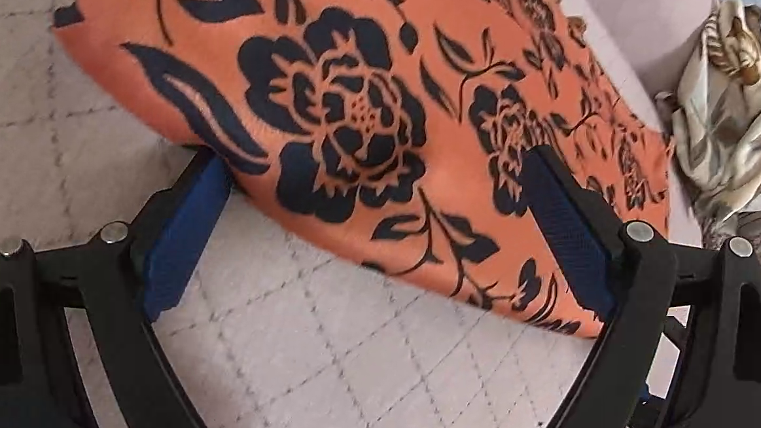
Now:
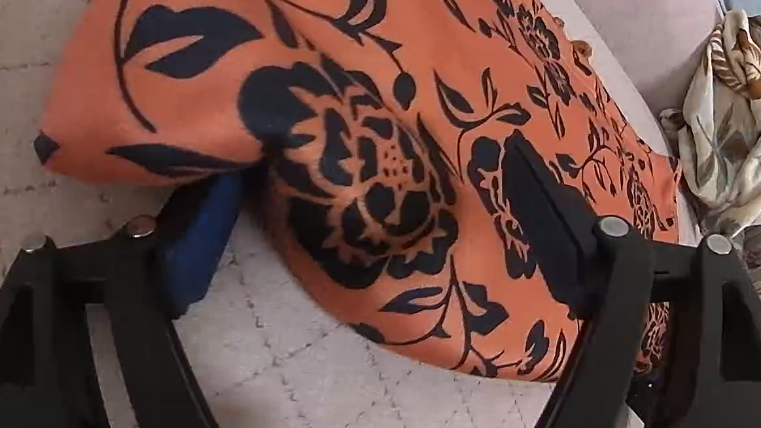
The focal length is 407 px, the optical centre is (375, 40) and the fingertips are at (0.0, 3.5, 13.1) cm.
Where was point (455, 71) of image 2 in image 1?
[456, 26]
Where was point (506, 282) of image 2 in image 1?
[494, 217]
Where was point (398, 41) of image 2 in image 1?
out of view
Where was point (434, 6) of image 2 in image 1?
out of view
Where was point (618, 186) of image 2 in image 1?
[608, 152]
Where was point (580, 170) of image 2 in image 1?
[572, 131]
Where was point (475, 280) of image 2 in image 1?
[456, 211]
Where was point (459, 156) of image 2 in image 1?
[461, 99]
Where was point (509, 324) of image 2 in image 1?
[500, 257]
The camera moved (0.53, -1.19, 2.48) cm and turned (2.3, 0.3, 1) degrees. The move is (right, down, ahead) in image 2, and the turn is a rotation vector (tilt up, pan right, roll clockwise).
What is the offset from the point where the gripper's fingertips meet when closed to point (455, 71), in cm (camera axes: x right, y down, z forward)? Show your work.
In image 1: (456, 26)
Lens distortion: small
With the camera's turn undone = (456, 26) rotated by (-2.3, -0.3, -1) degrees = (454, 41)
Disparity in y = 41 - 71 = -30 px
Pixels from centre = 41 - 40 = 1 px
Depth = (focal length · move down - pixels from centre · move ahead) / disparity = (407 · (-1.19) - 1 · 2.48) / (-30) = (-484.33 - 2.48) / (-30) = -486.81 / (-30) = 16.2 cm
Right of the camera = (x - centre x) · depth / focal length = (455 - 375) · 16.2 / 407 = 3.2 cm
Down from the camera = (y - centre y) · depth / focal length = (71 - 40) · 16.2 / 407 = 1.2 cm
From the fingertips = (right, down, depth) - fingertips = (3.2, 1.2, 16.2) - (0.0, 3.5, 13.1) = (3.2, -2.3, 3.1) cm
Between the fingers? no
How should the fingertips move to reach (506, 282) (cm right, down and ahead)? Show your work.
In image 1: (494, 217)
Lens distortion: too large to triangulate
Estimated depth ≈ 12.2 cm
Right of the camera ≈ 4.7 cm
Down from the camera ≈ 8.7 cm
From the fingertips = (right, down, depth) - fingertips = (4.7, 8.7, 12.2) - (0.0, 3.5, 13.1) = (4.7, 5.2, -0.9) cm
Between the fingers? no
